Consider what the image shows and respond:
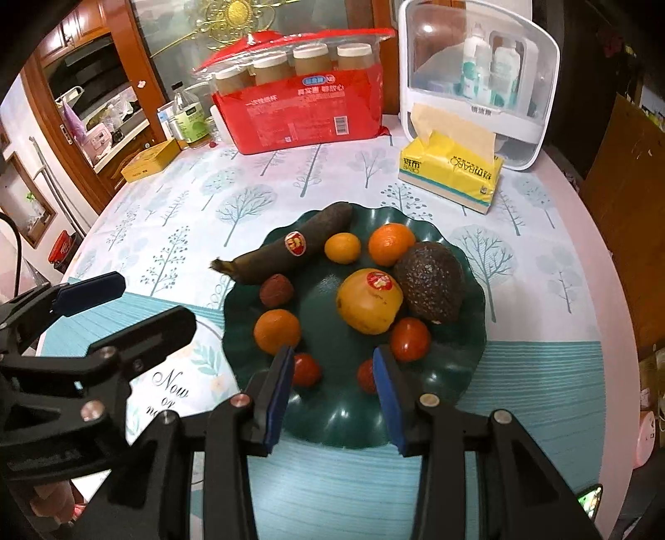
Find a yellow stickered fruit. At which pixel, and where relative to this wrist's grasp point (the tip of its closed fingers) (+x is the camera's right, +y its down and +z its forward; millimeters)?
(368, 300), offset (24, -26, 50)

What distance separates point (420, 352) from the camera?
18.5 cm

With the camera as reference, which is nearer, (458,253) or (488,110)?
(458,253)

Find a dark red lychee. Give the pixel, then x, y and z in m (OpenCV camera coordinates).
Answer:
[274,289], at (-0.053, 0.004, 0.226)

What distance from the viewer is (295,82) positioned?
297mm

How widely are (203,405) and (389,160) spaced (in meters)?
0.416

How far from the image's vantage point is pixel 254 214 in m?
0.330

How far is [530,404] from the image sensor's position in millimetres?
163

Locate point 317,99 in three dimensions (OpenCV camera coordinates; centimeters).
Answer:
(-2.6, -29.9, 32.8)

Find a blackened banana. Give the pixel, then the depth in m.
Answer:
(287, 249), 0.238 m

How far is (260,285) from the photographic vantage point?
0.250 meters

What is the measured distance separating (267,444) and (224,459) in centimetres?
1.7

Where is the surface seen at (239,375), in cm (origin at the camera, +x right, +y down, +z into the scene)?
(-7.9, 7.5, 19.4)

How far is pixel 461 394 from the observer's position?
0.160m

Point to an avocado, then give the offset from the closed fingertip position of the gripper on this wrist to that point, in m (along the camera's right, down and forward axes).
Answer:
(430, 283), offset (0.073, -0.039, 0.056)

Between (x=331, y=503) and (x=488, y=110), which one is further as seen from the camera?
(x=488, y=110)

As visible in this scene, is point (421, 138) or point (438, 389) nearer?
point (438, 389)

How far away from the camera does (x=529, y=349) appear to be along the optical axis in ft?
0.624

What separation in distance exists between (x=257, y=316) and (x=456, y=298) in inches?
7.04

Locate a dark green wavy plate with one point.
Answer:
[469,353]

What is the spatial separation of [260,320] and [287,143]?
1.171ft

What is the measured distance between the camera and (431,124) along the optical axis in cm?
27.3
